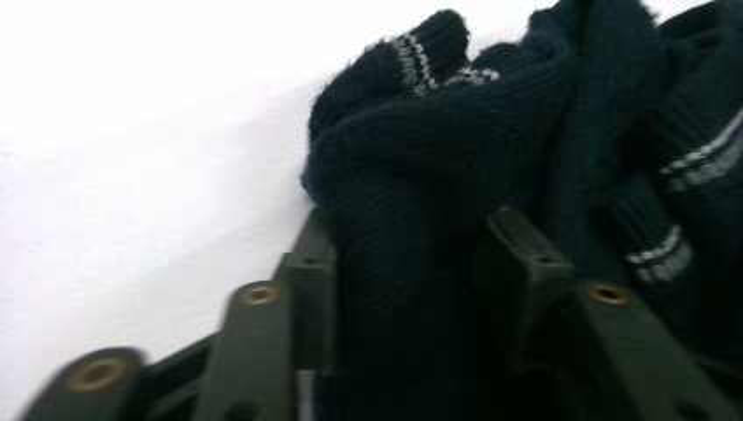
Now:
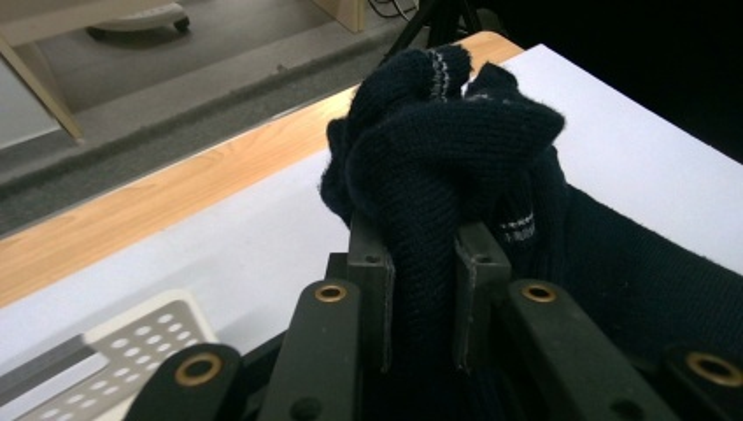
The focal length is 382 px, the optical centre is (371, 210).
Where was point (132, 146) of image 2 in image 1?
out of view
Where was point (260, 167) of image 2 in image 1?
out of view
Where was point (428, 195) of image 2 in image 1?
moved
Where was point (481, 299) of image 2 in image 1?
on the gripper
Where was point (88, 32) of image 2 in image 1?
out of view
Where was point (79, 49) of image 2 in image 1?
out of view
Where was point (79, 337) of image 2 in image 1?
out of view
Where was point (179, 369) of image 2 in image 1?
on the gripper
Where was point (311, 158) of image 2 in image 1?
out of view
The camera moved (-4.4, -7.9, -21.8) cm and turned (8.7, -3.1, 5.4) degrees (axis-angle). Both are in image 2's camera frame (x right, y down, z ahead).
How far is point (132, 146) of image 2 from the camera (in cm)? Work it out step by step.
In image 1: out of view, so can't triangulate
Depth: about 124.2 cm
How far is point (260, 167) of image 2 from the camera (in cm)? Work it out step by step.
In image 1: out of view, so can't triangulate
Depth: about 45.4 cm
